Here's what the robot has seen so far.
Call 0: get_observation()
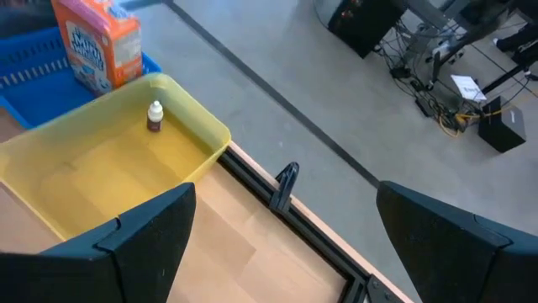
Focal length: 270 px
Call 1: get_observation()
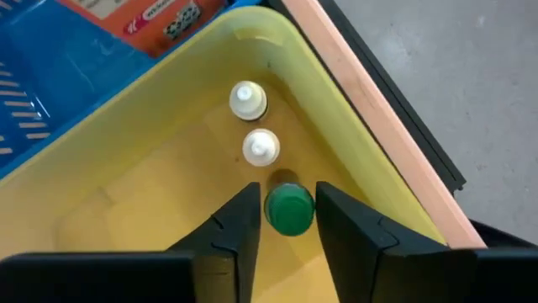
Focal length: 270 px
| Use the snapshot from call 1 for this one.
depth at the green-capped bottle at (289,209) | 0.096 meters |
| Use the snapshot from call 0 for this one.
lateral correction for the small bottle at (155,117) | left |
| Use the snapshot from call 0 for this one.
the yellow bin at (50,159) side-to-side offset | left by 0.227 meters |
